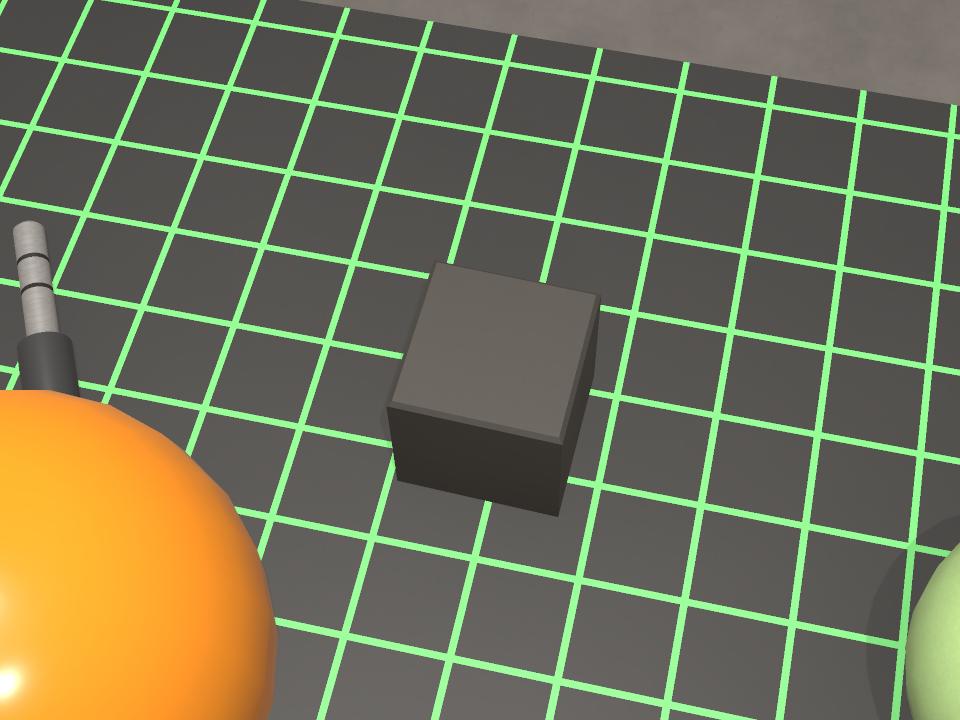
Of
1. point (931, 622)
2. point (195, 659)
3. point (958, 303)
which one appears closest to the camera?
point (195, 659)

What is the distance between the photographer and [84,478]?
0.723 ft

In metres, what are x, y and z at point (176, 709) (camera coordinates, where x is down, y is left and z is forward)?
(0.048, 0.042, 0.215)

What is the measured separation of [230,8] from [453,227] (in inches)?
3.21

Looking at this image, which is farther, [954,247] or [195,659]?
[954,247]

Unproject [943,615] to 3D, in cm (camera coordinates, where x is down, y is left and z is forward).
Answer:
(4.0, -7.2, 24.1)

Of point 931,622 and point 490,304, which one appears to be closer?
point 931,622

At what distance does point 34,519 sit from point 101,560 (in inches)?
0.42

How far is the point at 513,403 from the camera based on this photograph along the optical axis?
271 millimetres

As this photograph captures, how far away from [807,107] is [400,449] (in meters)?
0.126

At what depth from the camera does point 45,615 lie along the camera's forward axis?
0.679 ft

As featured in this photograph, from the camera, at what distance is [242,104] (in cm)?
34.6

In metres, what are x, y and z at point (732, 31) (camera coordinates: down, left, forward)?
(-0.304, -0.234, 1.443)

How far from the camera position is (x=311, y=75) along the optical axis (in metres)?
0.350

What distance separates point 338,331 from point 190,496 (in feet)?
0.294

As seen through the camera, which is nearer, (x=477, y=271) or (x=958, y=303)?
(x=477, y=271)

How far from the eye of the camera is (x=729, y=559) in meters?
0.290

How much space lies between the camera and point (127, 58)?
1.161 feet

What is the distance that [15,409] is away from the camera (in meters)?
0.229

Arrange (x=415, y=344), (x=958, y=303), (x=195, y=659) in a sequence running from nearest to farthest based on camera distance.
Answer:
(x=195, y=659) < (x=415, y=344) < (x=958, y=303)

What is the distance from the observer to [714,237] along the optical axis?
326 millimetres

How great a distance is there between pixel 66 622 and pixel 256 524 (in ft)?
0.289

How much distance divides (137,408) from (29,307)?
3.0 cm
